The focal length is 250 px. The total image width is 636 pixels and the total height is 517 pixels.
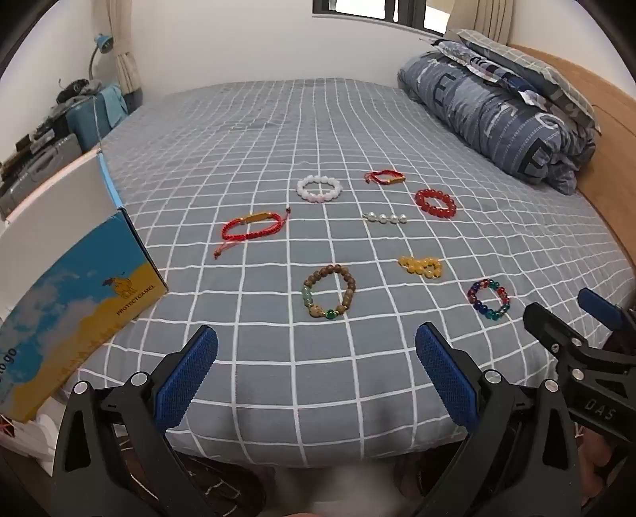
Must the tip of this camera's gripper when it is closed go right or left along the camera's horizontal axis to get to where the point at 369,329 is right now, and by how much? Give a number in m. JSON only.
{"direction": "right", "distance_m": 0.047}

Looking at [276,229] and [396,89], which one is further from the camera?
[396,89]

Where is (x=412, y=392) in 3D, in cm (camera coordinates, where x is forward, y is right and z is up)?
(17.1, 7.9, -10.9)

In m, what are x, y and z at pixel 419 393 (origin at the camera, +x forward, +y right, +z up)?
(0.170, 0.086, -0.111)

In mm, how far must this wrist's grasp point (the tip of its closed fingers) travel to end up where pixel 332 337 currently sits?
80

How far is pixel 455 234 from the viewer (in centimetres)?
31.3

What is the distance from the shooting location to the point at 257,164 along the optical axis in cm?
42.9

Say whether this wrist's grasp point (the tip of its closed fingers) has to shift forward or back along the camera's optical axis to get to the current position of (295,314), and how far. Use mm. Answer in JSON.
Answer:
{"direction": "forward", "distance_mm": 89}

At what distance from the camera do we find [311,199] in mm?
335

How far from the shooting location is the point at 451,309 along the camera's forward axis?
0.748ft

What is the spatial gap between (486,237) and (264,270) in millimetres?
327

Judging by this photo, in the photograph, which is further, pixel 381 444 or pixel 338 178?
pixel 338 178

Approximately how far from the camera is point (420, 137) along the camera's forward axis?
0.638 meters

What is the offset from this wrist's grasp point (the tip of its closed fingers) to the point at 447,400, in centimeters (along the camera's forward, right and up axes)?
(-5.9, 4.9, -1.7)

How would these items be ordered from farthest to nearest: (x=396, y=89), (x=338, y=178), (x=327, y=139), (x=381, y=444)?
(x=396, y=89) > (x=327, y=139) > (x=338, y=178) > (x=381, y=444)

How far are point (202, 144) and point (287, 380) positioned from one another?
588 mm

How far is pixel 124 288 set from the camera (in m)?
0.181

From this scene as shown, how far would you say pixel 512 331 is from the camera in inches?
8.02

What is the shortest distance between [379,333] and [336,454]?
0.112 m

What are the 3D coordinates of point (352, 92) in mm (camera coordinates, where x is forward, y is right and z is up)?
(883, 156, 739)

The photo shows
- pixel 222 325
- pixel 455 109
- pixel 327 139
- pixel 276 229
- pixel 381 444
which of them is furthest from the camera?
pixel 455 109

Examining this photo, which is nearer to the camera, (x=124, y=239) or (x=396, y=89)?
(x=124, y=239)

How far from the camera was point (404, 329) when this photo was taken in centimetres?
21.1

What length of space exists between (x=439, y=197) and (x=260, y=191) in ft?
0.969

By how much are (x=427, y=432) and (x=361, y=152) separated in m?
0.506

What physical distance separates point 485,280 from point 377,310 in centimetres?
15.9

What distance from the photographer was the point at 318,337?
203 mm
